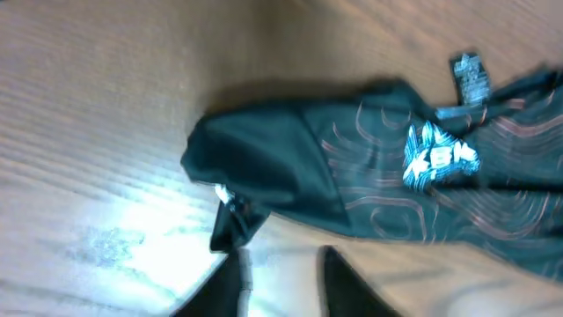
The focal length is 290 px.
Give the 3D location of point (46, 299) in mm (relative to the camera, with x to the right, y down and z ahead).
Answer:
(-165, 97, 195)

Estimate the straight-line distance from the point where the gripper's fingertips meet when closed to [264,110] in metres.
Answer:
0.137

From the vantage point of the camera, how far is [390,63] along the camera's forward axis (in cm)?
24.0

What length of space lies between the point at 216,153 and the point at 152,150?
0.046 meters

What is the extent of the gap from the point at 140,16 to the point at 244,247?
0.599 ft

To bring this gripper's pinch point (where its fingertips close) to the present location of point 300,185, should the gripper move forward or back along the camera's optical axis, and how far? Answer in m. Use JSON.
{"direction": "forward", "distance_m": 0.131}

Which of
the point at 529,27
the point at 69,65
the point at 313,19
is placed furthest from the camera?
the point at 529,27

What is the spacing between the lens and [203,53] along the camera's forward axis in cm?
20.4

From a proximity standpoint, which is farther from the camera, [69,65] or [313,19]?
[313,19]

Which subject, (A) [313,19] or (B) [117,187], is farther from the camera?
(A) [313,19]

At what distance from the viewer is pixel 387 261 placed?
260 millimetres

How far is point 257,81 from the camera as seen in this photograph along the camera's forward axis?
0.215 meters

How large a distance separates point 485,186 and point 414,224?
8.6 centimetres

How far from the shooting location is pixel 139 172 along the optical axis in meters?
0.202

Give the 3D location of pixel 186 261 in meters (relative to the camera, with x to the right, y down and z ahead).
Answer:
(-0.075, 0.078, 0.216)

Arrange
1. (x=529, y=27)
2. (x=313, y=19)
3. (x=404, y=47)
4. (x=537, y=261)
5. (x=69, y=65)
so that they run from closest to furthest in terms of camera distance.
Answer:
(x=69, y=65), (x=313, y=19), (x=404, y=47), (x=529, y=27), (x=537, y=261)

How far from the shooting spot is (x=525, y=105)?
0.916 feet

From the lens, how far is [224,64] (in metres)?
0.208

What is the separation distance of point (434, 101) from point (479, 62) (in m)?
0.061

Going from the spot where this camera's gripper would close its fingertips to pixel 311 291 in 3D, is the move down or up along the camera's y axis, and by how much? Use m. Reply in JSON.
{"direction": "down", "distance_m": 0.079}

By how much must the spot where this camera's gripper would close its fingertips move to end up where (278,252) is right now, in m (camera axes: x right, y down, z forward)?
(-0.004, 0.042, 0.138)

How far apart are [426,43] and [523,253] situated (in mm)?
241

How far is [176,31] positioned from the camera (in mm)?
198

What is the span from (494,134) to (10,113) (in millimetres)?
389

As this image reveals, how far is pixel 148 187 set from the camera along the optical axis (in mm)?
204

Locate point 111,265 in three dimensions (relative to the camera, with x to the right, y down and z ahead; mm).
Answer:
(-125, 76, 204)

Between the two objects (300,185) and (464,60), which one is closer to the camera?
(300,185)
